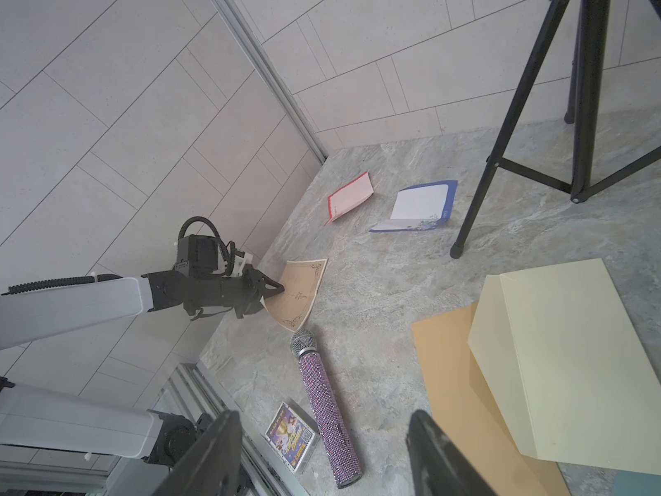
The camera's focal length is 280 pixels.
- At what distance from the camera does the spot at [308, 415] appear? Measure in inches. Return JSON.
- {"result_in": 18.0}
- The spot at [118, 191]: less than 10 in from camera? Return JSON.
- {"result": false}
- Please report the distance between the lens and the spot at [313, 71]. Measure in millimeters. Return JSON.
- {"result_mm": 719}
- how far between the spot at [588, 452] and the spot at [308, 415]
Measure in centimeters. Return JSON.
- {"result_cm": 35.4}
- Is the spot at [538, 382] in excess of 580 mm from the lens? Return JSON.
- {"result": false}
